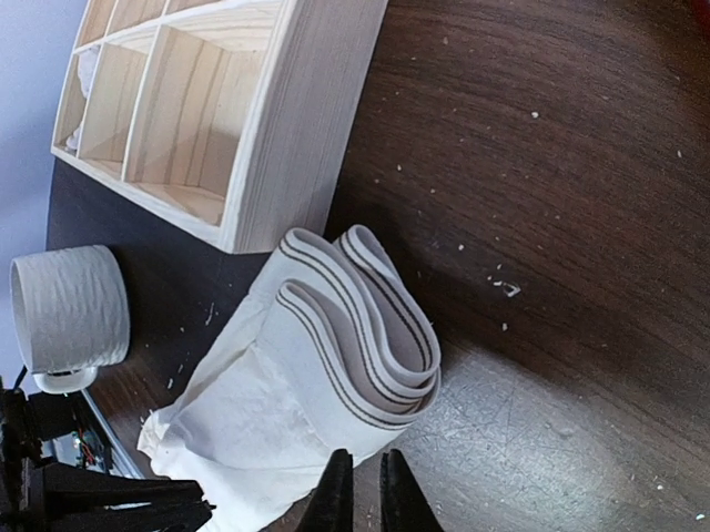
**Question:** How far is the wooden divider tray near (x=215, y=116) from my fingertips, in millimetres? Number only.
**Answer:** 180

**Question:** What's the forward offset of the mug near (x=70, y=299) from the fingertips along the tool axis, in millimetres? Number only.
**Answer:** 119

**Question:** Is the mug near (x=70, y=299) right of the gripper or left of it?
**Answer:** left

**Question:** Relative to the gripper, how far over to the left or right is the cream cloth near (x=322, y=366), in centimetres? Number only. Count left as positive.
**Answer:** 1.4

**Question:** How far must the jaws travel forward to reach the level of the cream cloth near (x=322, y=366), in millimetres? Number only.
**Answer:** 36

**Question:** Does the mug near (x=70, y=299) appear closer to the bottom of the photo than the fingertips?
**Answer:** no

